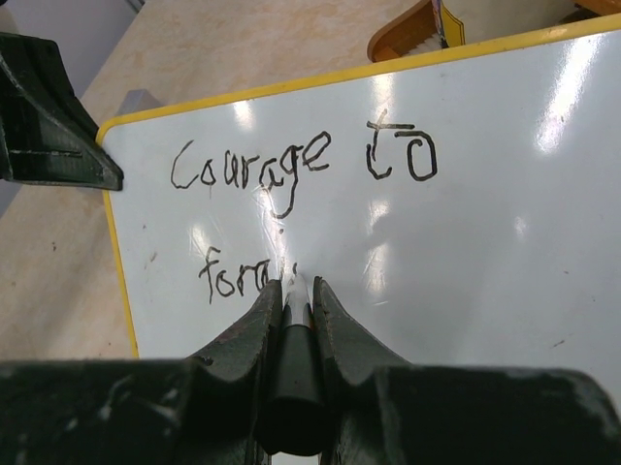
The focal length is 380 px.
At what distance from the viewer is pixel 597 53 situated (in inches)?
5.99

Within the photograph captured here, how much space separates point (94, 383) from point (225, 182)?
219mm

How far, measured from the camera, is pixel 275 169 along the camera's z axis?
8.92 inches

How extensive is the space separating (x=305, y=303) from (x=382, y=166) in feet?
0.31

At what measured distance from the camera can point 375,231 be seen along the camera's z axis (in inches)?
8.12

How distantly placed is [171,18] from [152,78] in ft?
0.50

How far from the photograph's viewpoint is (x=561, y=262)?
171 millimetres

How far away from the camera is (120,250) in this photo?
0.975ft

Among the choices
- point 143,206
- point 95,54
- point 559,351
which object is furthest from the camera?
point 95,54

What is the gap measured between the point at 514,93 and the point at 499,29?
18.6 centimetres

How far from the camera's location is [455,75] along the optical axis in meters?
0.18

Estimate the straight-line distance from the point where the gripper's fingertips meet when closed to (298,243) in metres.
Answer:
0.08

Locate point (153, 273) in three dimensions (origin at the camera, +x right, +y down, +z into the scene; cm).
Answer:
(-11.9, 2.9, 28.7)

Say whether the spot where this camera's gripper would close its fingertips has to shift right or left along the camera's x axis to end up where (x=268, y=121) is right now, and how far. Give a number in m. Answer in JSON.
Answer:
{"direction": "left", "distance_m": 0.021}

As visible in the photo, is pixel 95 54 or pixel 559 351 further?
pixel 95 54

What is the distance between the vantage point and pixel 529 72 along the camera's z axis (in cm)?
16.3

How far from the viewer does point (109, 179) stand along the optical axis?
0.919ft

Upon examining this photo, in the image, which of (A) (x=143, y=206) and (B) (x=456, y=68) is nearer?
(B) (x=456, y=68)

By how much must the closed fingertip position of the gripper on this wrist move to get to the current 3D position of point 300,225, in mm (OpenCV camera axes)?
(-2, -26, 77)

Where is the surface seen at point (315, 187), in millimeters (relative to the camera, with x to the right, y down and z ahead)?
(3, -28, 218)

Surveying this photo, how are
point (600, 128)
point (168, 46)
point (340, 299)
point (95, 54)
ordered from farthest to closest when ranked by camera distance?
point (95, 54) > point (168, 46) > point (340, 299) > point (600, 128)

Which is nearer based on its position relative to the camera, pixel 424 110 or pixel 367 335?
pixel 367 335

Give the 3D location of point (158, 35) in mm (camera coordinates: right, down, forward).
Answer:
(-279, -368, 691)

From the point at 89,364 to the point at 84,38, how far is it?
906 mm

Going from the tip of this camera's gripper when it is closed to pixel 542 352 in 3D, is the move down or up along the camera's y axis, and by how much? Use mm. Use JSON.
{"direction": "down", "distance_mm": 36}

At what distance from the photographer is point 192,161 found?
252 millimetres

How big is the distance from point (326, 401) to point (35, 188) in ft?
2.42
